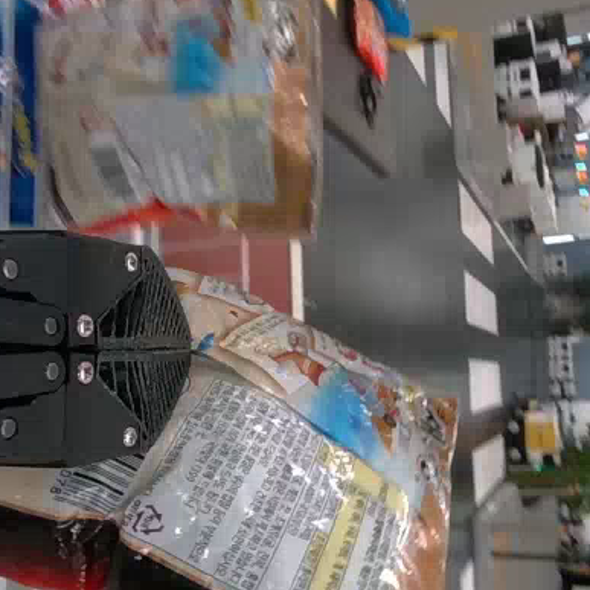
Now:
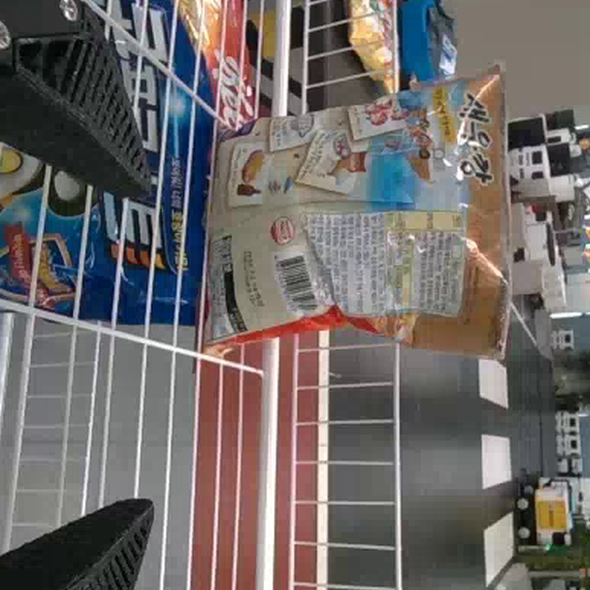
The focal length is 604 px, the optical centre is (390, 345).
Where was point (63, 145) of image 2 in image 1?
moved
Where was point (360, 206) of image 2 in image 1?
[164, 93]
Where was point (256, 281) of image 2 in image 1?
[75, 175]
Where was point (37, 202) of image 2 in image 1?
out of view
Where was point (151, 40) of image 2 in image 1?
out of view
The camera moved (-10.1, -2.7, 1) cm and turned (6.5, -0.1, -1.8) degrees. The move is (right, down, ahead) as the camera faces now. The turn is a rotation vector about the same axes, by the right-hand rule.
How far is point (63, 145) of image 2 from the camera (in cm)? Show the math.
In image 1: it moved, so can't triangulate
Depth by eye: about 13.0 cm
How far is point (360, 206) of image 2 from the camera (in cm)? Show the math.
In image 1: (164, 93)
Lens distortion: small
Corrected for the turn = (164, 93) rotated by (-6.5, 0.1, 1.8) degrees = (181, 164)
Parallax in x = 181 - 360 = -179 px
Pixels from centre = 181 - 390 = -209 px
Depth = (focal length * move right - pixels from centre * move ahead) / parallax = (604 * (-10.1) - (-209) * 1) / (-179) = (-6100.4 - (-209)) / (-179) = -5891.4 / (-179) = 32.9 cm
